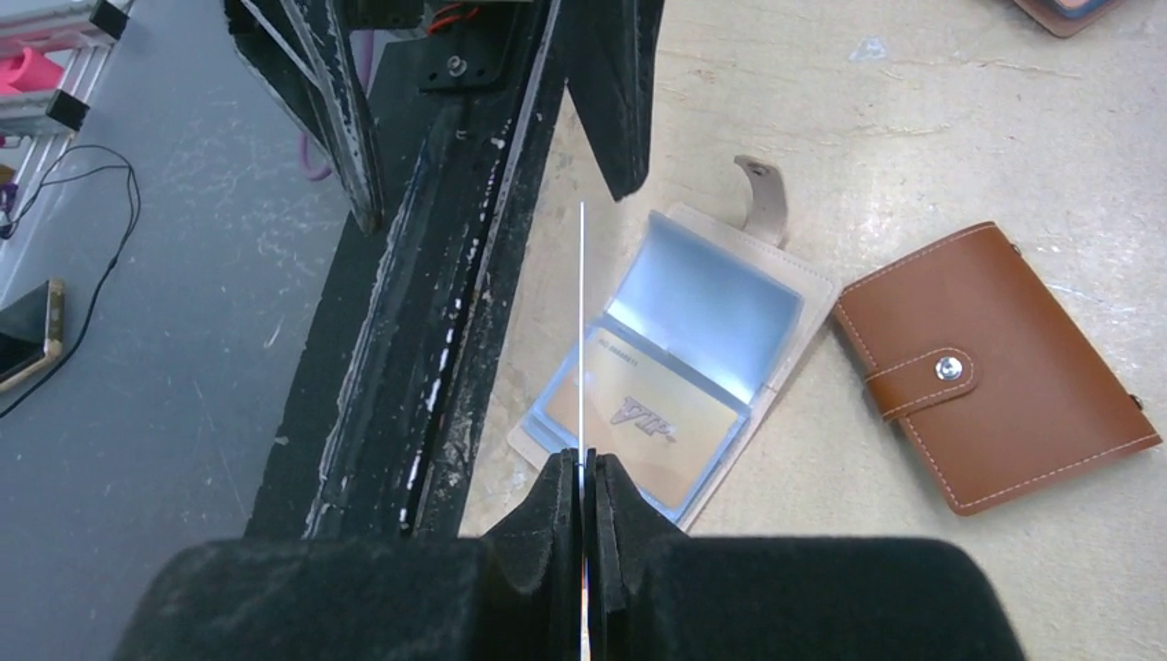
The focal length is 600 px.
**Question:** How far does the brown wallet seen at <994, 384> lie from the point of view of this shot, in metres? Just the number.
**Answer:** 0.232

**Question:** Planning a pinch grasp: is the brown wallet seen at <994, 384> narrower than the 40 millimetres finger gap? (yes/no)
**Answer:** no

